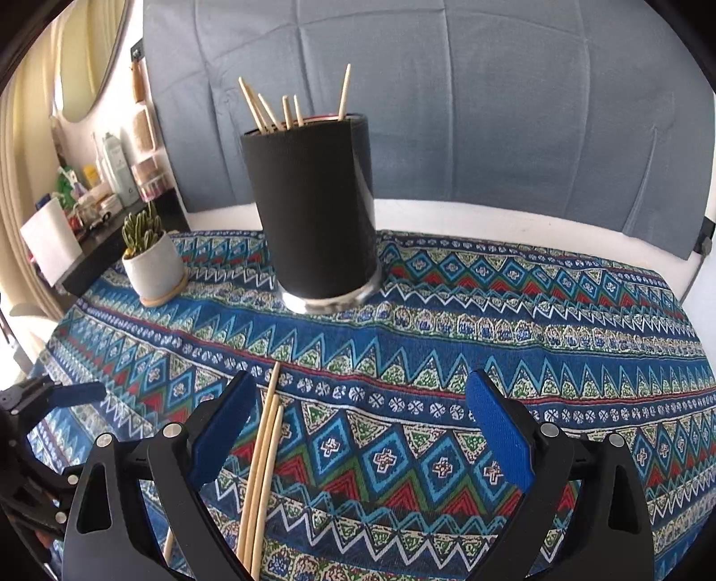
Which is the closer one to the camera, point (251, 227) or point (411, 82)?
point (411, 82)

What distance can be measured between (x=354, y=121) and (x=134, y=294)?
1.269ft

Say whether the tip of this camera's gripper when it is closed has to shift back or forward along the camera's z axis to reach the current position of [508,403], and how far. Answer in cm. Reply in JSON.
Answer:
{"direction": "back", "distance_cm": 4.8}

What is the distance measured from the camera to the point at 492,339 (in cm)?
21.3

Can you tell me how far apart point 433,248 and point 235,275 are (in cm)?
23.7

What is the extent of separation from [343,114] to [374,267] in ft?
0.51

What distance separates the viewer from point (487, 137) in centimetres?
30.6

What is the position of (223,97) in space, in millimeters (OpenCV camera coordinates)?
(-234, -352, 344)

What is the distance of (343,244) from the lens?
22.2cm

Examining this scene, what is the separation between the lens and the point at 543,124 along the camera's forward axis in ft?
0.86

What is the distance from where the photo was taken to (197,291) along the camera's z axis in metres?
0.30

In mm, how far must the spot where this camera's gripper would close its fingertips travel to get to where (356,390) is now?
66

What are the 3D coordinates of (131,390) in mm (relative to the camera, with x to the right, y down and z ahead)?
(-225, 93, 192)

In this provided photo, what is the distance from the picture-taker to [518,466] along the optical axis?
0.06 meters

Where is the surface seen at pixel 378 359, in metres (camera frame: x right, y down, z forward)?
(0.016, 0.048, 0.207)

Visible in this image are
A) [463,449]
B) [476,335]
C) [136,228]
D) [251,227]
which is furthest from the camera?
[251,227]

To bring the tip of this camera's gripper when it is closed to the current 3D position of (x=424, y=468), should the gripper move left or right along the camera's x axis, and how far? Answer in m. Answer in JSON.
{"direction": "right", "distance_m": 0.041}

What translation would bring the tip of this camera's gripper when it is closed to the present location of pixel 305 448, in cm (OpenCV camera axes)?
(-3.6, 6.4, 3.1)

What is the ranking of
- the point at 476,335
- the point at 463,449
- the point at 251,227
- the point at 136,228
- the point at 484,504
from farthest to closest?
1. the point at 251,227
2. the point at 136,228
3. the point at 476,335
4. the point at 463,449
5. the point at 484,504

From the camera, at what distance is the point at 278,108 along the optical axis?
348 millimetres

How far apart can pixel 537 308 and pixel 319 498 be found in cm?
25.1

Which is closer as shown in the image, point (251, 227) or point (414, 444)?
point (414, 444)

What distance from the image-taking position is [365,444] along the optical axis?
16.0 cm

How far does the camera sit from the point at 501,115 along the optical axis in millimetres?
276

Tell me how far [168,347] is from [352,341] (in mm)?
191

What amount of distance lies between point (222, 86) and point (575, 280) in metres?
0.61

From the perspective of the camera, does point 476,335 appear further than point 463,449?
Yes
